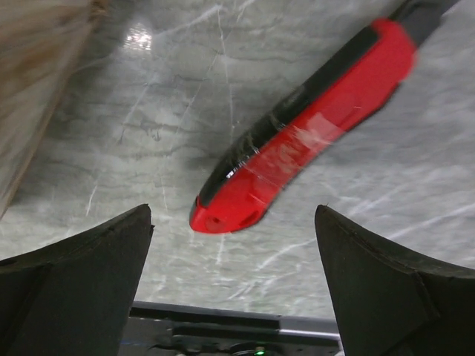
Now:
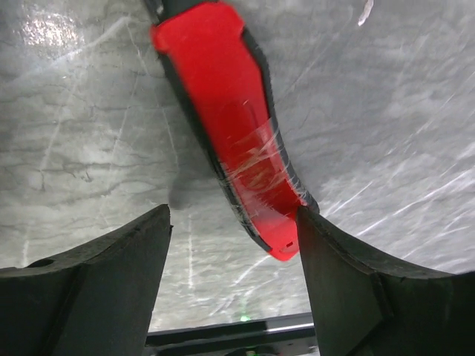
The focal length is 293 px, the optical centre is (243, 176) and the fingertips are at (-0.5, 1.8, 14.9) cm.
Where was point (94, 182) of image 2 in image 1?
[161, 141]
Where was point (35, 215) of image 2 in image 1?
[109, 164]
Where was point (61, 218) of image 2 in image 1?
[127, 170]
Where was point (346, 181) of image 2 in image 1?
[378, 180]
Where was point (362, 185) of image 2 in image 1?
[393, 187]
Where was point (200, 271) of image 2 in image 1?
[229, 247]
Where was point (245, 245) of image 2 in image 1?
[275, 228]
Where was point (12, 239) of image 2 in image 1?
[85, 182]
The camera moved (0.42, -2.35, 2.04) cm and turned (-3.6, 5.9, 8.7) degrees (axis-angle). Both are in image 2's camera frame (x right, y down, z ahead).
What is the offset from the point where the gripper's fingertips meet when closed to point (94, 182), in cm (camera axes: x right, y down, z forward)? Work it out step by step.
In image 1: (161, 141)
Lens distortion: small
Corrected for the turn = (161, 141) rotated by (3.6, -5.9, -8.7) degrees = (121, 136)
Shift in y = 136 − 182 = -46 px
Pixels from centre = 136 − 176 = -40 px
Depth = (focal length × move down − pixels from centre × move ahead) ÷ shift = (293 × (-2.35) − (-40) × 2.04) ÷ (-46) = (-688.55 − (-81.6)) ÷ (-46) = -606.95 ÷ (-46) = 13.2 cm
Right of the camera = (x − centre x) × depth ÷ focal length = (94 − 243) × 13.2 ÷ 293 = -6.7 cm
Down from the camera = (y − centre y) × depth ÷ focal length = (182 − 176) × 13.2 ÷ 293 = 0.3 cm
From the fingertips = (right, down, depth) − fingertips = (-6.7, 0.3, 13.2) − (-0.5, 1.8, 14.9) = (-6.2, -1.5, -1.7) cm
Between the fingers? no
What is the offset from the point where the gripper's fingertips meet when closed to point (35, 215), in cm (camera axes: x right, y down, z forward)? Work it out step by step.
In image 1: (109, 164)
Lens distortion: small
Corrected for the turn = (109, 164) rotated by (3.6, -5.9, -8.7) degrees = (69, 168)
Shift in y = 168 − 215 = -47 px
Pixels from centre = 168 − 176 = -8 px
Depth = (focal length × move down − pixels from centre × move ahead) ÷ shift = (293 × (-2.35) − (-8) × 2.04) ÷ (-47) = (-688.55 − (-16.32)) ÷ (-47) = -672.23 ÷ (-47) = 14.3 cm
Right of the camera = (x − centre x) × depth ÷ focal length = (35 − 243) × 14.3 ÷ 293 = -10.2 cm
Down from the camera = (y − centre y) × depth ÷ focal length = (215 − 176) × 14.3 ÷ 293 = 1.9 cm
From the fingertips = (right, down, depth) − fingertips = (-10.2, 1.9, 14.3) − (-0.5, 1.8, 14.9) = (-9.7, 0.1, -0.6) cm
Between the fingers? no
